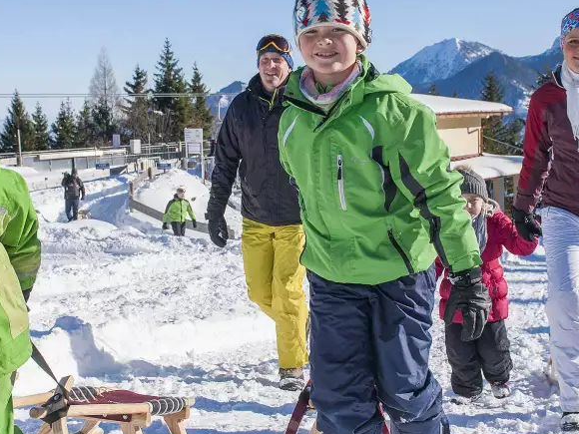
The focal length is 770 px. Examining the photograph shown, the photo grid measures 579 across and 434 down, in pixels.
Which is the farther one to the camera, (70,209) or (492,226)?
(70,209)

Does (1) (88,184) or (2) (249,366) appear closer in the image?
(2) (249,366)

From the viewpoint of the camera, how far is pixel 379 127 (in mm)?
2985

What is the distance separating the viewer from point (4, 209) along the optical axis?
9.50 feet

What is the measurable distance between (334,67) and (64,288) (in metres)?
7.97

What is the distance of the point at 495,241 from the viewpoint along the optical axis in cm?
502

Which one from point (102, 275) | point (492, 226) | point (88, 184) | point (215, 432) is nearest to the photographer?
point (215, 432)

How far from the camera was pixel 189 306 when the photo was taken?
7.46m

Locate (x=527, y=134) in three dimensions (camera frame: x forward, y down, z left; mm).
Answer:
(4650, -498, -1425)

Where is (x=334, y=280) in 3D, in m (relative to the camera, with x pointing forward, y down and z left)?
(3.08, 0.25, -0.18)

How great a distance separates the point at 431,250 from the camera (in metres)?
3.12

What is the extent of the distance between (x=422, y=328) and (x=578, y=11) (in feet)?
7.59

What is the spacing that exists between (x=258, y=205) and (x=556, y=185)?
1.82m

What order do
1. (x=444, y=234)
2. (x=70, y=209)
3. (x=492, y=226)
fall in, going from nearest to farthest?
1. (x=444, y=234)
2. (x=492, y=226)
3. (x=70, y=209)

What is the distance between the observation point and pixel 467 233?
3047 mm

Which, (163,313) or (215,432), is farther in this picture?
(163,313)

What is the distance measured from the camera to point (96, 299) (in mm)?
8321

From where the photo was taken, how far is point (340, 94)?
304 cm

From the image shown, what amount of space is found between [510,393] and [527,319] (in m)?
2.55

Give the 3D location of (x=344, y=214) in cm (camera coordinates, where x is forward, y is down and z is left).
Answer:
(303, -1, -22)

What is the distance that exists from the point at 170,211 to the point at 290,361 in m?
15.8

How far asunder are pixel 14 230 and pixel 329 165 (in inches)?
49.7

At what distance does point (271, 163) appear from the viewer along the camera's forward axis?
16.4 ft
